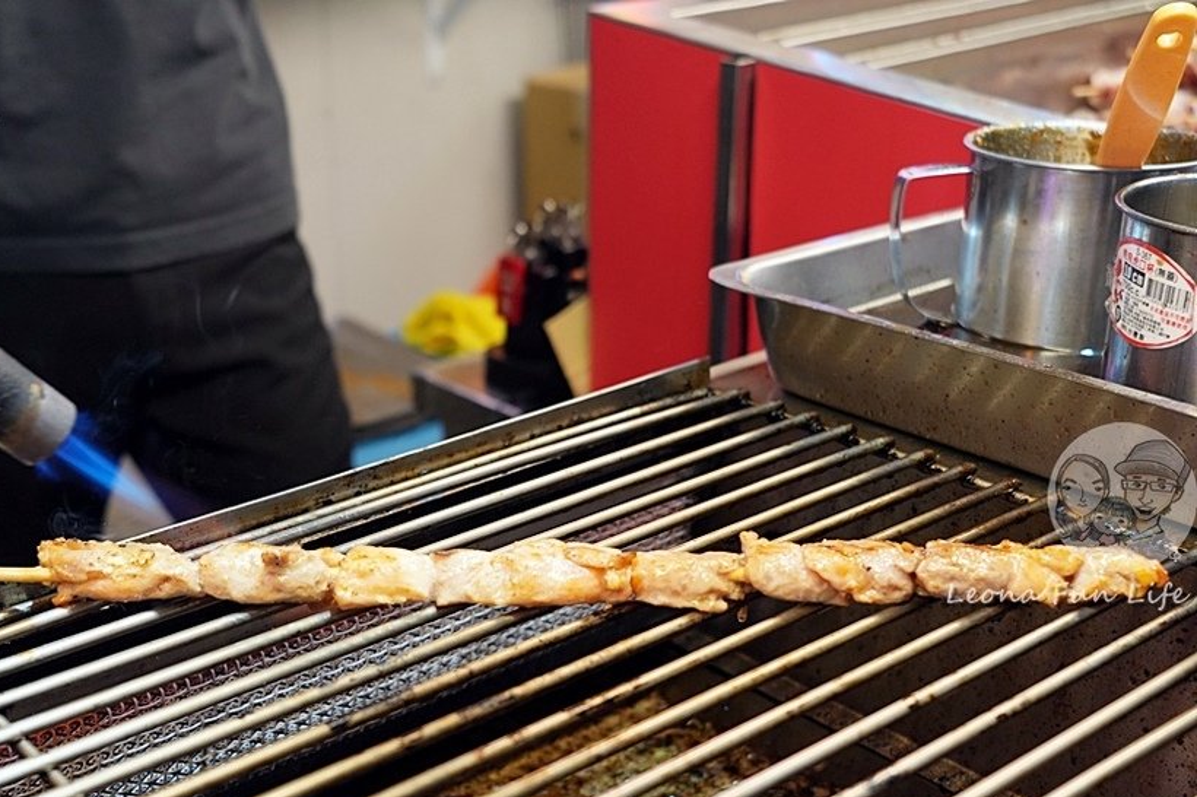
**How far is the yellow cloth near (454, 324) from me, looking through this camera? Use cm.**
160.8

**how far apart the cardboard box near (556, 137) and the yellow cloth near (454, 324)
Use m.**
0.239

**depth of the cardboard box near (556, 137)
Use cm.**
175.7

